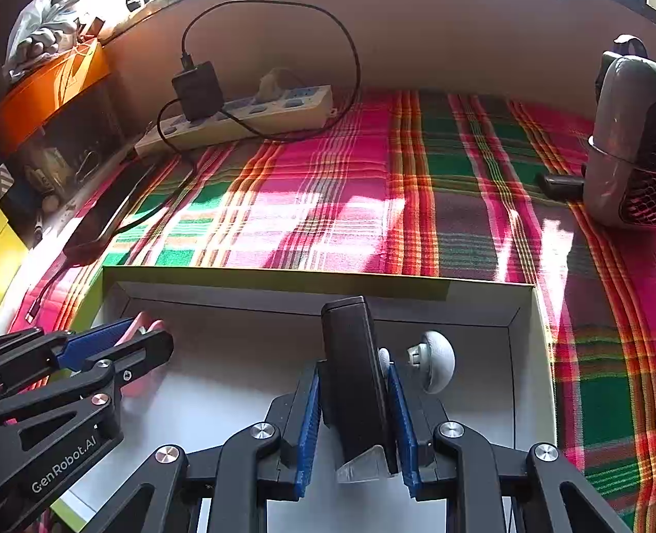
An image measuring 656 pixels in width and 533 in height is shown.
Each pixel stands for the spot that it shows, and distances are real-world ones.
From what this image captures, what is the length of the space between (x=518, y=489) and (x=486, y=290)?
8.2 centimetres

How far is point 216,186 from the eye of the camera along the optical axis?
261mm

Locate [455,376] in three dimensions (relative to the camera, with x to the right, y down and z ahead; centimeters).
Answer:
(5.6, 4.8, 12.5)

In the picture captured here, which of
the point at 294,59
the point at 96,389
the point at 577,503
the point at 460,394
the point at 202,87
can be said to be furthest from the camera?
the point at 294,59

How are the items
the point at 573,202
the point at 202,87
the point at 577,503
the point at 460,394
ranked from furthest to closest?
1. the point at 202,87
2. the point at 573,202
3. the point at 460,394
4. the point at 577,503

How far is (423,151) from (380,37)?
19.6 cm

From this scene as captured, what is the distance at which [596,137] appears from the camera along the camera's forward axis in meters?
0.140

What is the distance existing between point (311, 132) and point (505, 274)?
22.9 centimetres

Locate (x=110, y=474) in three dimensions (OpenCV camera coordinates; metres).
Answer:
(-0.123, 0.109, 0.114)

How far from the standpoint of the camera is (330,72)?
0.360 m

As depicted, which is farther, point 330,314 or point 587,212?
point 587,212

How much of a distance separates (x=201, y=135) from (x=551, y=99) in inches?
17.36

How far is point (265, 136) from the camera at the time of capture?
0.300 m

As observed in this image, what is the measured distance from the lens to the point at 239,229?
0.704 ft

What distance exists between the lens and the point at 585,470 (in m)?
0.082

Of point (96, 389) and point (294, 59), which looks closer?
point (96, 389)

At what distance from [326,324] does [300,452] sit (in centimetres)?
5.4

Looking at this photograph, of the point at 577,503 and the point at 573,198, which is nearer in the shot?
the point at 577,503

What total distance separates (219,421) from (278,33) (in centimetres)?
42.5

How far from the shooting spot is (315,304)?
0.150 meters

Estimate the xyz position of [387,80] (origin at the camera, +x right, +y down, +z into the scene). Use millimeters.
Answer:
(72, -244, 355)

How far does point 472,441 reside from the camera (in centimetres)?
6.3

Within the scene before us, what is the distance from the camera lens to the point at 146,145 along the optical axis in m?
0.337
